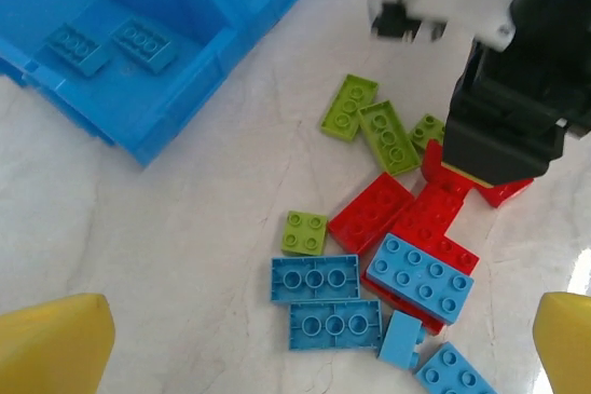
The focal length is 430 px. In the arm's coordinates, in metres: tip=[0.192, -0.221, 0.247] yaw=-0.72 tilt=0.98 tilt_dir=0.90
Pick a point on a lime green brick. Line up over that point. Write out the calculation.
Lime green brick: pixel (305, 229)
Going straight down, the gripper lands at: (348, 371)
Error right in the image ≈ -0.028 m
Error up in the image ≈ 0.097 m
Image right, in the arm's axes = (cos(yaw), sin(yaw)) = (cos(-0.72), sin(-0.72)) = (0.752, -0.659)
Image up, in the arm's axes = (-sin(yaw), cos(yaw)) = (0.659, 0.752)
Move = error right × image right + error up × image up = -0.028 × (0.752, -0.659) + 0.097 × (0.659, 0.752) = (0.043, 0.091) m
New position = tip + move = (0.192, -0.221) + (0.043, 0.091) = (0.235, -0.130) m
Length of the move = √(0.043² + 0.091²) = 0.101 m
Already lined up (within 0.02 m)? 0.101 ≥ 0.02, so no
